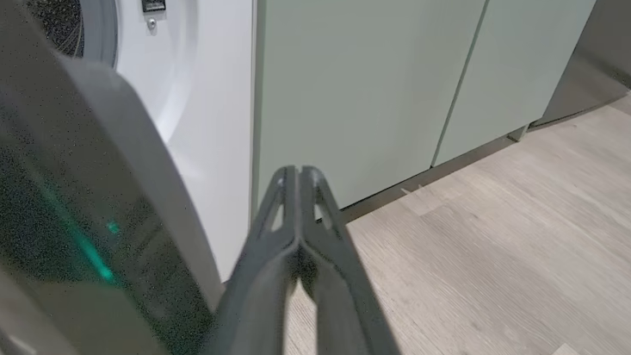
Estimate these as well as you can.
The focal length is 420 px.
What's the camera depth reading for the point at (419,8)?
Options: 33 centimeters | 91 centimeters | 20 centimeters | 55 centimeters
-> 55 centimeters
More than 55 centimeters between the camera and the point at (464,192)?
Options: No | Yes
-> Yes
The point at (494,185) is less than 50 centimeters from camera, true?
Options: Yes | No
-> No
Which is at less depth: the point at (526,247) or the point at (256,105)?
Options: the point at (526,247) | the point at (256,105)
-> the point at (256,105)
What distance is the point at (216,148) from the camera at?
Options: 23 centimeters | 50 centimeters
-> 50 centimeters
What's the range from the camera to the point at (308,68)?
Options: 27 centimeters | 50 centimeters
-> 50 centimeters
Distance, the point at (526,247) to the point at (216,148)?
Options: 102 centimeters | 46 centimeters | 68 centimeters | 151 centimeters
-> 68 centimeters
